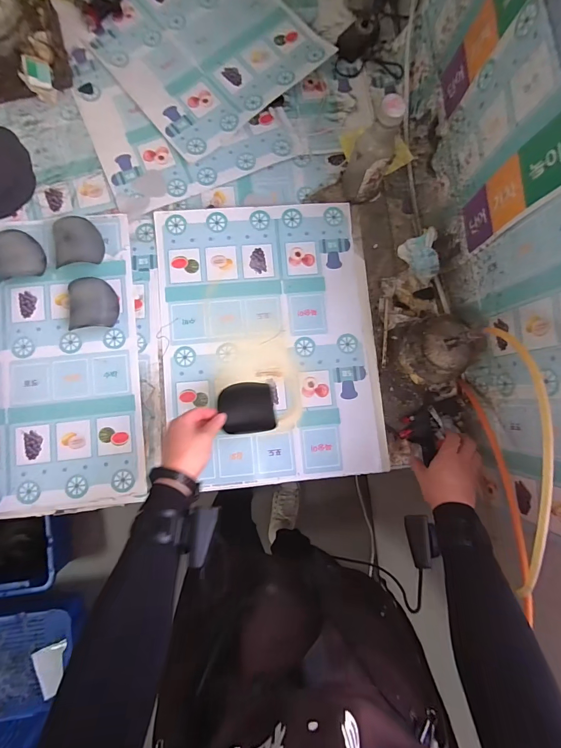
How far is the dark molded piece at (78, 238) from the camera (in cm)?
65.3
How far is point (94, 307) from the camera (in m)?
0.63
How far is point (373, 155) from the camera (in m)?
0.60
